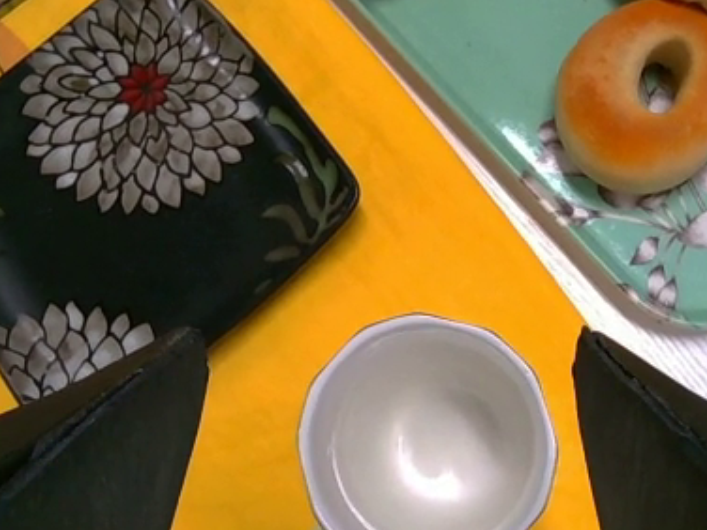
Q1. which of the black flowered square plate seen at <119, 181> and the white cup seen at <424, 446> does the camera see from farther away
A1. The black flowered square plate

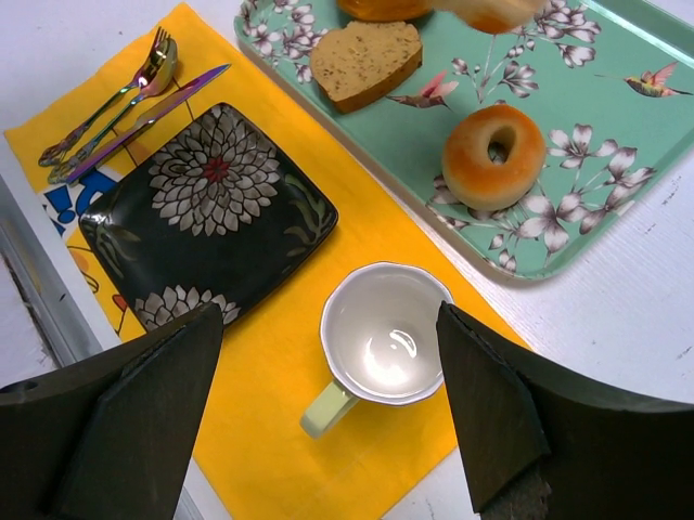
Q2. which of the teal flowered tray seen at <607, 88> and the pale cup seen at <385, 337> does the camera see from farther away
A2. The teal flowered tray

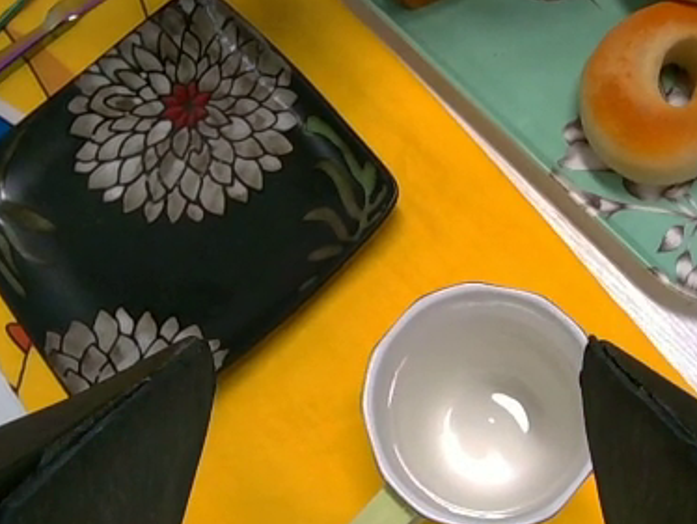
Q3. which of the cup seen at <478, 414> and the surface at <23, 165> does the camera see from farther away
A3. The surface at <23, 165>

